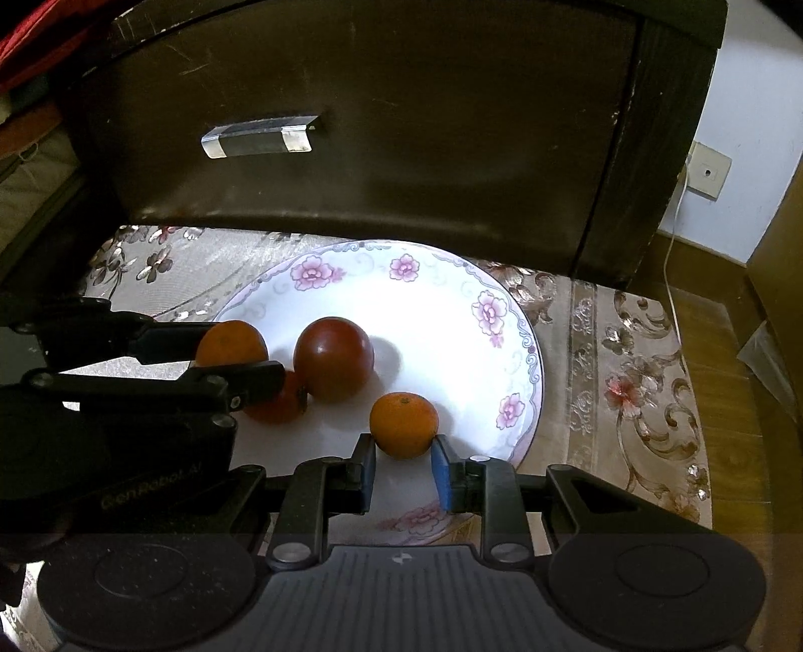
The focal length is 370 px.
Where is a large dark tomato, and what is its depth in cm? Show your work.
Pixel: (332, 358)
Edges: (312, 323), (356, 393)
Size in pixels = sqrt((356 - 312)**2 + (393 - 323)**2) = 83 px
Real size ~ 3.9 cm
Depth = focal length * real size / size in pixels = 370 * 3.9 / 83 = 17.4 cm
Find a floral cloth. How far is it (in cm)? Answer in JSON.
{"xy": [620, 408], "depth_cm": 18.6}
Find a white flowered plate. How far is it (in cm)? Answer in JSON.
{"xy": [452, 340], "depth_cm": 20.6}
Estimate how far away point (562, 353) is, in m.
0.21
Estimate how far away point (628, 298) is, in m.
0.23
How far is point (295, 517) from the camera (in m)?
0.07
